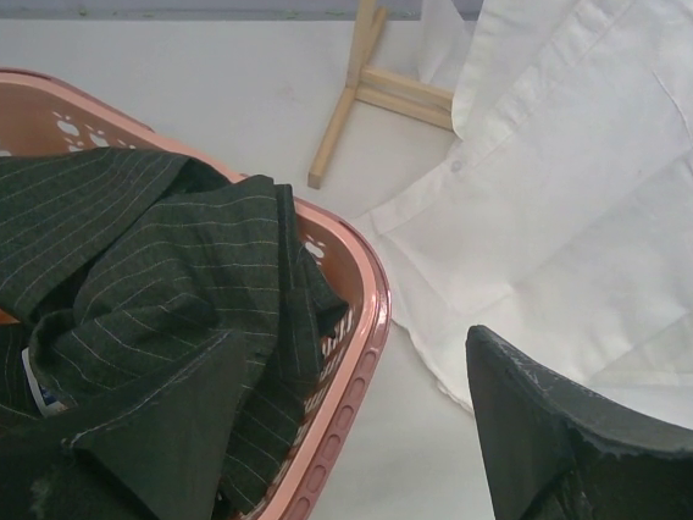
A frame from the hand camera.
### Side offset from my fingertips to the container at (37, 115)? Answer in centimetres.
Left 20.2 cm.

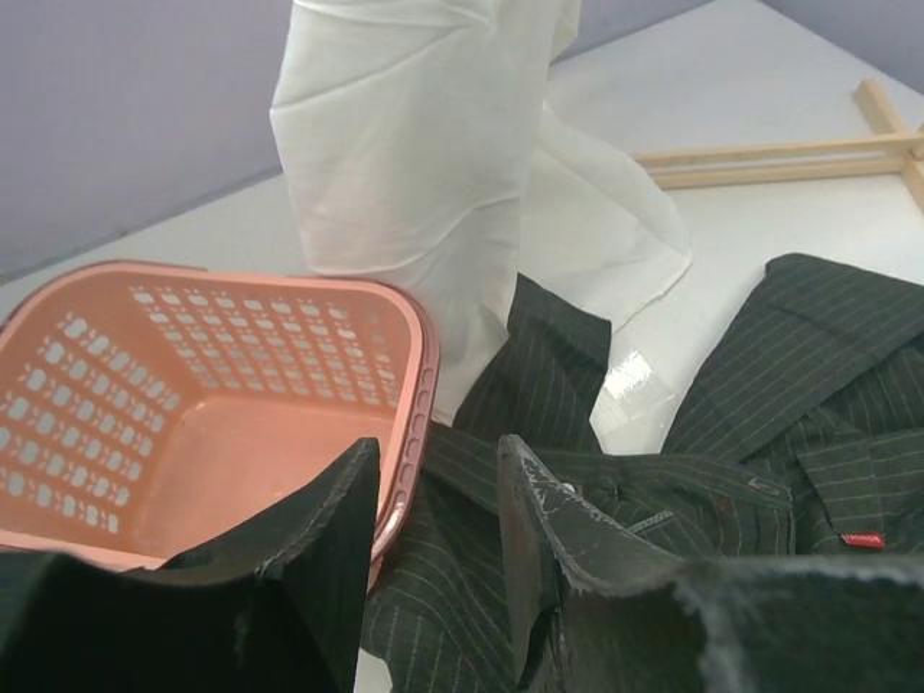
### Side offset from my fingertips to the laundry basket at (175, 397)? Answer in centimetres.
Left 25.6 cm.

